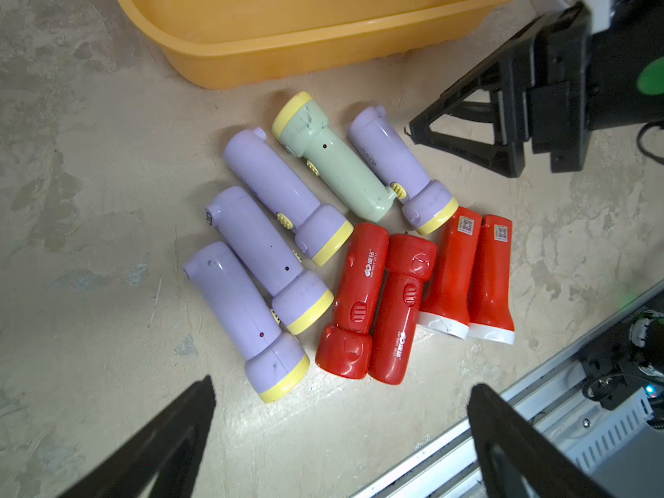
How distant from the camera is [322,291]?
223 mm

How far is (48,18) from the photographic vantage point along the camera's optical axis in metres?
0.23

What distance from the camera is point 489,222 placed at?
268mm

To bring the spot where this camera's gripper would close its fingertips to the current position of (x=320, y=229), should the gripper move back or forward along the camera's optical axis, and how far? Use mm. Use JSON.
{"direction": "forward", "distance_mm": 128}

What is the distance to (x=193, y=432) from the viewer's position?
8.5 centimetres

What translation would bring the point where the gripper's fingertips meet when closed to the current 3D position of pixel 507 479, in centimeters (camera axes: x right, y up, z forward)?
(4.6, -1.4, -1.7)

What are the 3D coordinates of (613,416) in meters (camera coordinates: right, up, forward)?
(0.329, -0.182, 0.314)

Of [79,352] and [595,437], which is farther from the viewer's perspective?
[595,437]

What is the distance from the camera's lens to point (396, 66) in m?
0.29

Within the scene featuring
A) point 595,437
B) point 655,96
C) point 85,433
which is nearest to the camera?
point 655,96

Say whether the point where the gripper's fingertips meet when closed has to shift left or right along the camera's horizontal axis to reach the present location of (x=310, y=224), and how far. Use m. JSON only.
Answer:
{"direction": "left", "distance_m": 0.022}

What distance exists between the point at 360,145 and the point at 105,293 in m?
0.24

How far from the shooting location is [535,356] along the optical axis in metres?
0.30

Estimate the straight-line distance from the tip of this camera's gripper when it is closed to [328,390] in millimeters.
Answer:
175

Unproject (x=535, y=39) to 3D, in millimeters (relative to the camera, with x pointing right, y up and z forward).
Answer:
(102, 98, 132)

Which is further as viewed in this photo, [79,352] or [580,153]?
[79,352]

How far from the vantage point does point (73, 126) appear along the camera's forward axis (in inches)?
9.14

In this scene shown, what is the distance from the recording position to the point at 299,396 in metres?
0.25

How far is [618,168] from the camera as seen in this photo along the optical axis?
1.125ft

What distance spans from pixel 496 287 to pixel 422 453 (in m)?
0.17

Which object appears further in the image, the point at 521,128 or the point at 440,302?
the point at 440,302

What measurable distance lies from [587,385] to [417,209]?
0.28 metres

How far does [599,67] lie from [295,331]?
23.6cm

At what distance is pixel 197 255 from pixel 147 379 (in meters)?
0.10

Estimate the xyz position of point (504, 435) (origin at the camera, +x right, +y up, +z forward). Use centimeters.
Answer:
(4.8, -4.8, 7.7)

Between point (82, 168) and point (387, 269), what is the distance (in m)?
0.26

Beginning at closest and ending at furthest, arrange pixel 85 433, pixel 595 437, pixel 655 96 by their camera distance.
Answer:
pixel 655 96, pixel 85 433, pixel 595 437
